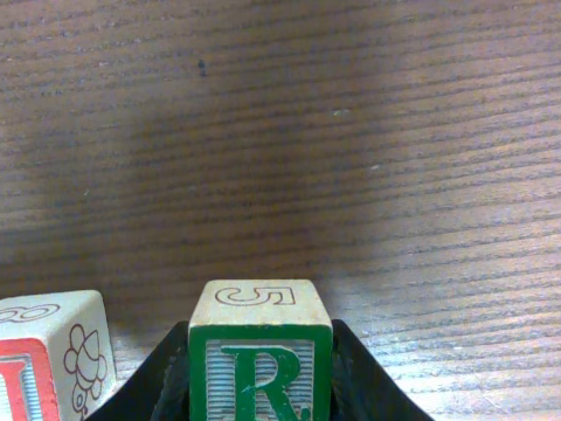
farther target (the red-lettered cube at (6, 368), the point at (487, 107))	point at (487, 107)
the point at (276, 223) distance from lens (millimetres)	105
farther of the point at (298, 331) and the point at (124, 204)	point at (124, 204)
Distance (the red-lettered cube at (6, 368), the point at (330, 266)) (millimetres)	81
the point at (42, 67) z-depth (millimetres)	96
